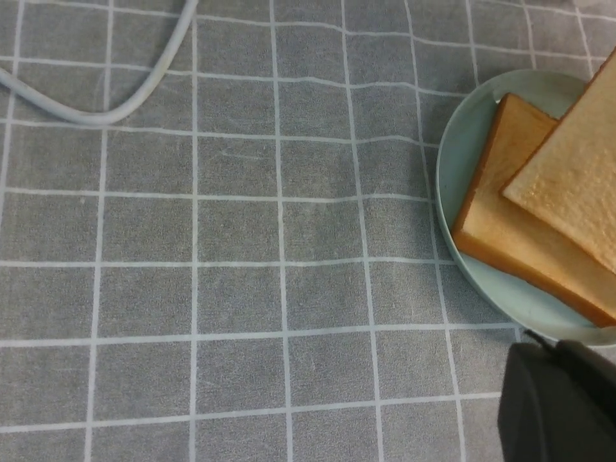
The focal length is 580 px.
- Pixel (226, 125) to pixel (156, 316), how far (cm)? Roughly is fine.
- 11cm
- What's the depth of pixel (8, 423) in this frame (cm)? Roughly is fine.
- 26cm
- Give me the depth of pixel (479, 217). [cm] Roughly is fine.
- 33cm
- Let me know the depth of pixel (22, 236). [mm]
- 286mm
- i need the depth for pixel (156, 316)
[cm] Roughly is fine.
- 29cm
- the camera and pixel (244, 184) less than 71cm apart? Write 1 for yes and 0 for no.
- 1
